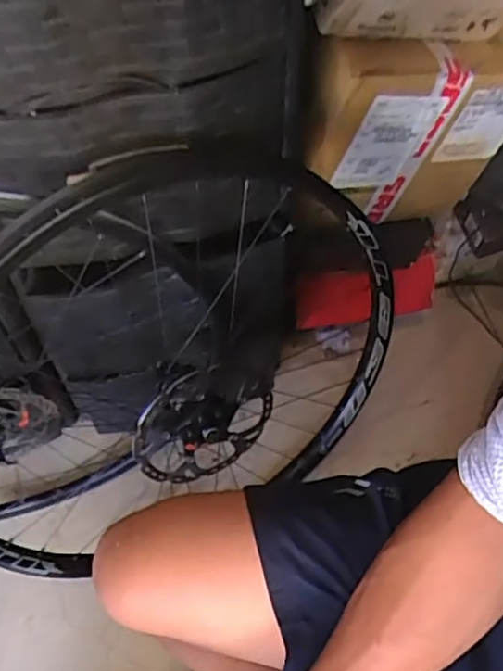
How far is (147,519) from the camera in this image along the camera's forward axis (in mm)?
508

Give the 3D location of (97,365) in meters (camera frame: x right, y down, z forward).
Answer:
(-0.198, 0.042, 0.892)

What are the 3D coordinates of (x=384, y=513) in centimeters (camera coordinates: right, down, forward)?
(9.8, 13.1, 47.8)

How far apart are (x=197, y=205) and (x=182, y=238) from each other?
5.7 centimetres

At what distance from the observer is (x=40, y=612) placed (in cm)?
94.8

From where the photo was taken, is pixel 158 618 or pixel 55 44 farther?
pixel 55 44

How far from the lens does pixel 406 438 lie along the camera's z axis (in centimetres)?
110.7

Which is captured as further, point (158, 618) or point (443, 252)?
point (443, 252)

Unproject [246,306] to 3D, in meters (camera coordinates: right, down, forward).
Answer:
(-0.005, -0.034, 0.860)

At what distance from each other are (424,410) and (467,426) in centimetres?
7.7

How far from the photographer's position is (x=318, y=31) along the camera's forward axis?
29.72 inches

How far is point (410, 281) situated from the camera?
109.7cm

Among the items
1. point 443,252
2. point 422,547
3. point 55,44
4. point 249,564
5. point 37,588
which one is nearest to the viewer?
point 422,547

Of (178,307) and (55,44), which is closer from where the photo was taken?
(55,44)

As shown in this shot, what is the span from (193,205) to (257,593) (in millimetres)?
428

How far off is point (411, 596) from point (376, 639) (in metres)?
0.04

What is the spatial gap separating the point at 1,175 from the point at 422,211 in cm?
60.0

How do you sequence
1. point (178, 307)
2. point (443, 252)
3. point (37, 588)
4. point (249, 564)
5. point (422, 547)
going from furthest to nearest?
point (443, 252)
point (37, 588)
point (178, 307)
point (249, 564)
point (422, 547)

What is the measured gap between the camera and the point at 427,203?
3.241 feet

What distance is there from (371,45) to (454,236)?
46.1 cm

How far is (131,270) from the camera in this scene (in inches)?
29.69

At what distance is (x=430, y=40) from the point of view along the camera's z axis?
79.9 centimetres

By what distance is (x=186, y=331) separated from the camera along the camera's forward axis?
0.86 meters
